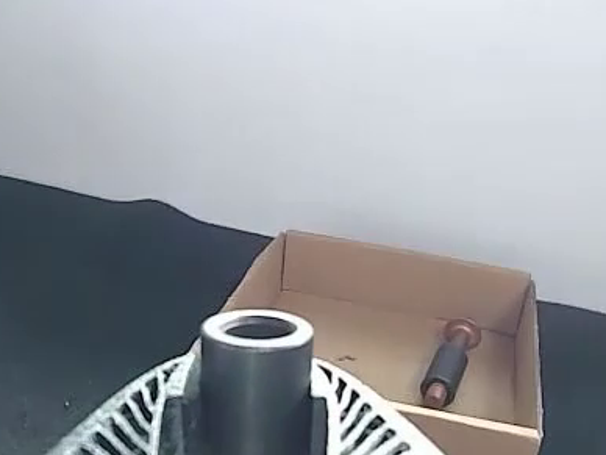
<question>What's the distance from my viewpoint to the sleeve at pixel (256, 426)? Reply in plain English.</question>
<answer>Close to 11.1 cm.</answer>
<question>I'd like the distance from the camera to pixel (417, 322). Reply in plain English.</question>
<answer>About 42.4 cm.</answer>
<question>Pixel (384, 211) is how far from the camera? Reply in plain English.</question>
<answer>The camera is 48.4 cm from pixel (384, 211).</answer>
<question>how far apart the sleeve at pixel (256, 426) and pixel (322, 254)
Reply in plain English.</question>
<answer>Looks like 32.6 cm.</answer>
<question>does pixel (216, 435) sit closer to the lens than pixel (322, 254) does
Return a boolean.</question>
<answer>True</answer>
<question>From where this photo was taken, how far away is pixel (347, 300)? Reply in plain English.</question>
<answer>44.1 cm.</answer>
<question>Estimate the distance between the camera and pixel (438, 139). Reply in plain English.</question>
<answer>Estimated at 45.7 cm.</answer>
